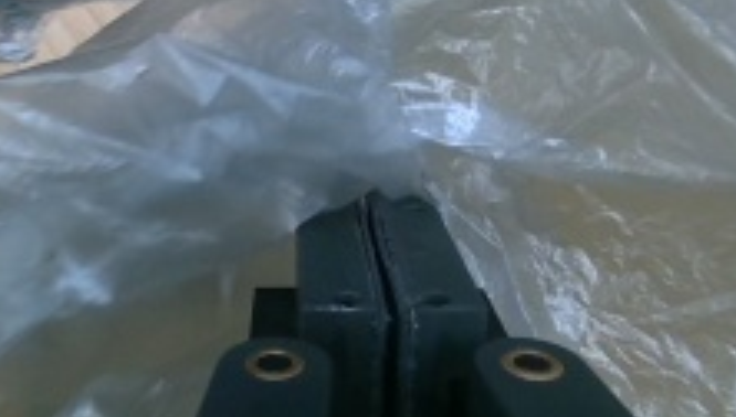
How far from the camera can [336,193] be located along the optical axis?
0.103 metres

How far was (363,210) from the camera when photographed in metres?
0.103

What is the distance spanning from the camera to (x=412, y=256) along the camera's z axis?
0.289 ft

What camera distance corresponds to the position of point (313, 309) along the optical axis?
77mm

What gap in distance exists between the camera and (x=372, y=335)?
0.256 feet

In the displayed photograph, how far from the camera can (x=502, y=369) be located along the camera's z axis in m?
0.071
